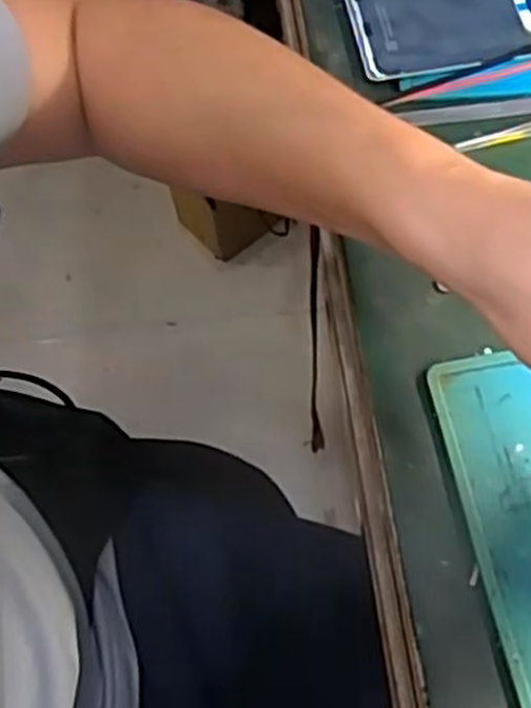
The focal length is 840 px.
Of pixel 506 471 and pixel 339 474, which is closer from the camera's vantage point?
pixel 506 471

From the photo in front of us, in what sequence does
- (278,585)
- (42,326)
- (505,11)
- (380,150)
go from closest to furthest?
(380,150) → (505,11) → (278,585) → (42,326)

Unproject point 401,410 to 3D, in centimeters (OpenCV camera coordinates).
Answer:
(6.2, 2.6, 37.8)

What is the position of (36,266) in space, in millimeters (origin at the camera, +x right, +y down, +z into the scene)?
(-353, -136, 1309)

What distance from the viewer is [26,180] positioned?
1340mm

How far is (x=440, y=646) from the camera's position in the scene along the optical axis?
33.6 cm

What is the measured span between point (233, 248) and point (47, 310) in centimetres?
29.7

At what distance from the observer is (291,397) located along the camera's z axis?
1198 millimetres

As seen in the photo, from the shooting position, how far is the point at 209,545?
0.60m

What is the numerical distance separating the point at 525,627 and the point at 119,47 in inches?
11.53

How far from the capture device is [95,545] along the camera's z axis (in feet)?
1.82

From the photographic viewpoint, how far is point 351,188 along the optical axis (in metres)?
0.28

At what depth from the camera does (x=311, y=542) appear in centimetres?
62.0

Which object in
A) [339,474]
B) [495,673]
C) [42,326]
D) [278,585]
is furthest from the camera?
[42,326]

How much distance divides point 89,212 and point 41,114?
3.216 ft

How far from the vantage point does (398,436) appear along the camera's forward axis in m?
0.38

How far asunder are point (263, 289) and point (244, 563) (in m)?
0.70

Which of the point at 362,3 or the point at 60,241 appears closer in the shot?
the point at 362,3

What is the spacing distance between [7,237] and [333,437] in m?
0.60

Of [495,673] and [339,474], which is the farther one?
[339,474]

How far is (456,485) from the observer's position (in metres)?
0.36

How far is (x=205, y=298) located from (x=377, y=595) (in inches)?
32.58

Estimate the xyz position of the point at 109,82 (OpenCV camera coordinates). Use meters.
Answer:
(-0.066, -0.114, 0.356)
